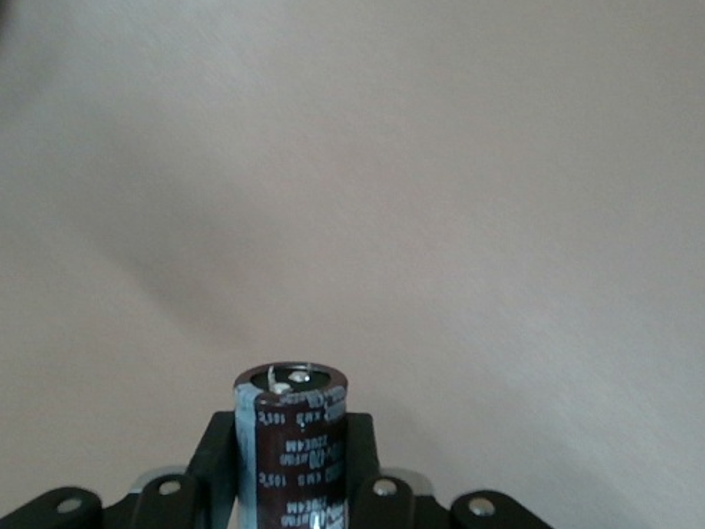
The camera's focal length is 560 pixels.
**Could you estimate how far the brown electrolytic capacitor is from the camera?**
Approximately 13.7 centimeters.

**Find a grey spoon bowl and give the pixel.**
I can't spot any grey spoon bowl.

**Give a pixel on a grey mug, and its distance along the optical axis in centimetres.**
I can't spot any grey mug.

